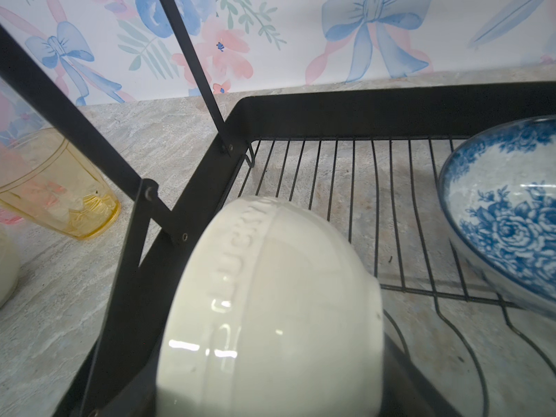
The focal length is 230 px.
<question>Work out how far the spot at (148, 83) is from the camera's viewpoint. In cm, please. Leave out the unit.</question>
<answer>46.5</answer>
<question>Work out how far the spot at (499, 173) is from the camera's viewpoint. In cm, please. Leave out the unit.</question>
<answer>15.7</answer>
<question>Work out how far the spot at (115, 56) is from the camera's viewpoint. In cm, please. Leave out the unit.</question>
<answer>43.9</answer>
